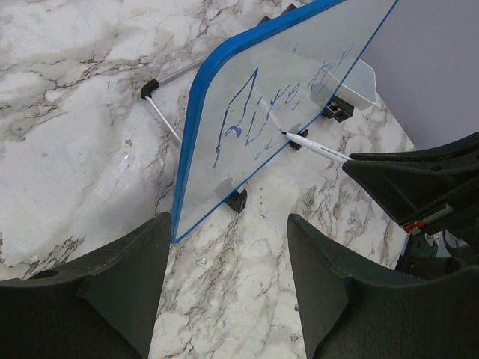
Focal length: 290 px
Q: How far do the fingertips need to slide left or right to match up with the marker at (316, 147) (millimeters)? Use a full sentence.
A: Lining my fingers up with the marker at (316, 147) takes a sideways move of 85 millimeters to the right.
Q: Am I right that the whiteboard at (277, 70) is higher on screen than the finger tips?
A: Yes.
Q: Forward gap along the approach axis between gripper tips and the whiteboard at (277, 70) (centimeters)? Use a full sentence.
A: Along the tool axis, the whiteboard at (277, 70) sits beyond the tool tip by 7.9 centimeters.
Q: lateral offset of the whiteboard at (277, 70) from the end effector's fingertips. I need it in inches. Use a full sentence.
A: Seen from the wrist camera, the whiteboard at (277, 70) is offset from the fingertips by 1.1 inches to the right.
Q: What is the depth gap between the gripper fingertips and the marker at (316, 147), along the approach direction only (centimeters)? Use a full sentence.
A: The axial distance from the jaws to the marker at (316, 147) is 14.3 centimeters.
